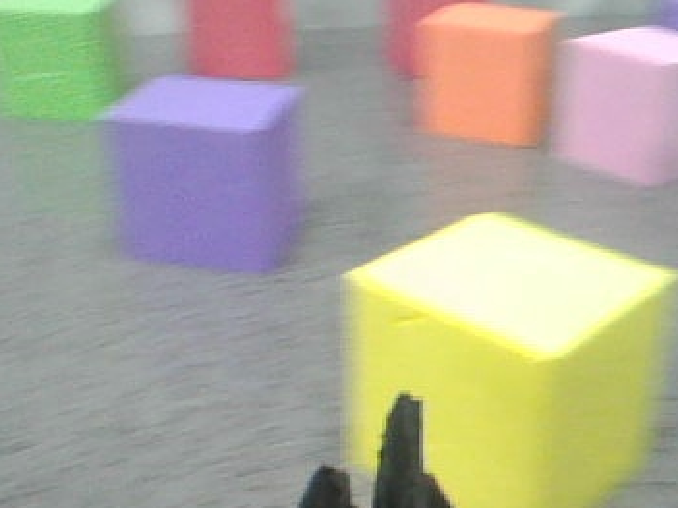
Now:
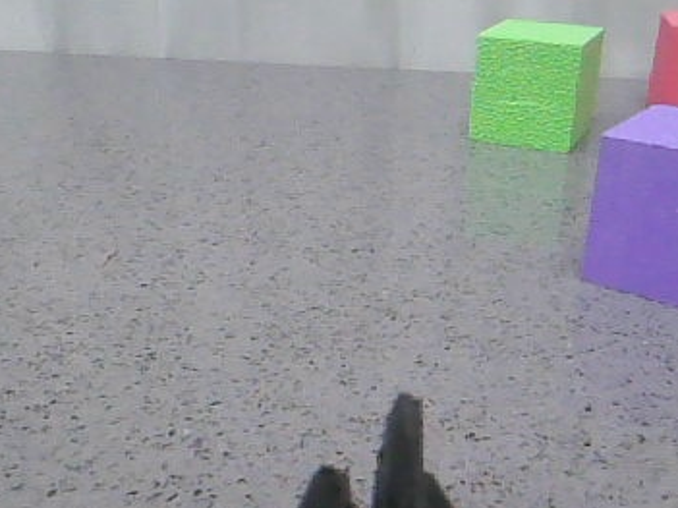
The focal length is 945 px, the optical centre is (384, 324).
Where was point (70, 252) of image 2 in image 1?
out of view
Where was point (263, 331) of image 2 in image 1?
out of view
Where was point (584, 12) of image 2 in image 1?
out of view
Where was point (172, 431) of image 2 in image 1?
out of view
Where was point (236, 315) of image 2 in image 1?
out of view
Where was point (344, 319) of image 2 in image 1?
out of view
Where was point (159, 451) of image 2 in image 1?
out of view
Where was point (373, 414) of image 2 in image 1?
out of view
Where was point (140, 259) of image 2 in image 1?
out of view
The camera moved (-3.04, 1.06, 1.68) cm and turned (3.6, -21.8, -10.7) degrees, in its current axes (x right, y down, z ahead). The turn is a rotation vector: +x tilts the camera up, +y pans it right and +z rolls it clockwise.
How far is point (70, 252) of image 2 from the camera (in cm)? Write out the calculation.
Match in image 1: out of view, so can't triangulate
Estimated depth ≈ 38.8 cm
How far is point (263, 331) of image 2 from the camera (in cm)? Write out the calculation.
Match in image 1: out of view, so can't triangulate
Estimated depth ≈ 33.0 cm
